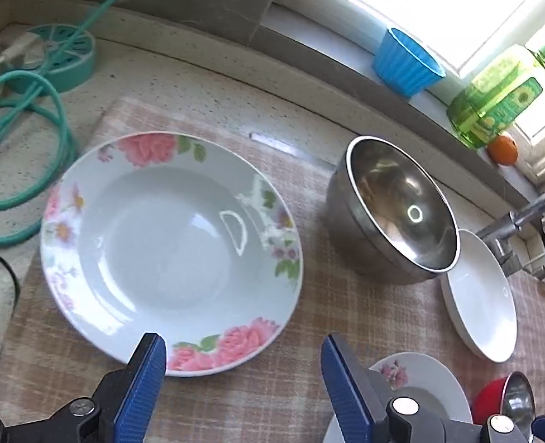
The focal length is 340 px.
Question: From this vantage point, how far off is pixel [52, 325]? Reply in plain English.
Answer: About 17.5 centimetres.

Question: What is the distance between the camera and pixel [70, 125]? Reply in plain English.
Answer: About 28.5 centimetres from the camera.

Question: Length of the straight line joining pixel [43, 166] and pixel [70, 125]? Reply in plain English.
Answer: About 5.6 centimetres.

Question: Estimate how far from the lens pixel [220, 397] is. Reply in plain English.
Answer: Pixel [220, 397] sits about 20.4 centimetres away.

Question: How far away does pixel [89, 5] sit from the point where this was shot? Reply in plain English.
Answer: Its depth is about 32.9 centimetres.

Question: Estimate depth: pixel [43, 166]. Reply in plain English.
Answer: About 25.2 centimetres.

